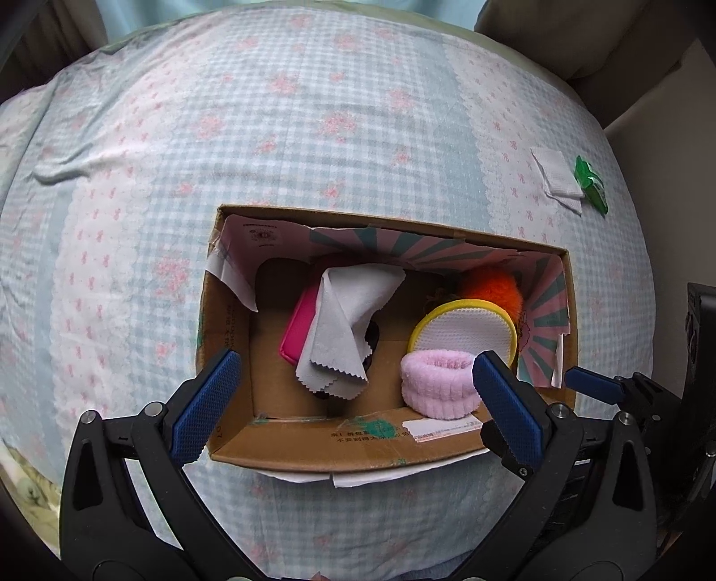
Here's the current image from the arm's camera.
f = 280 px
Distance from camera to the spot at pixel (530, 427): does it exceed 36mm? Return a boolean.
True
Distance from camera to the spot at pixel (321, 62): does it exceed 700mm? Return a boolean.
False
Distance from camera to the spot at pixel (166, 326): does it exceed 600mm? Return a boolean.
False
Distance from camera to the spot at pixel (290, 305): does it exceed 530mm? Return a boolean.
False
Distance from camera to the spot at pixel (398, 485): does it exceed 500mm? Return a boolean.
False
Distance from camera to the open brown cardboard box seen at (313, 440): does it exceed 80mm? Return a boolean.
True
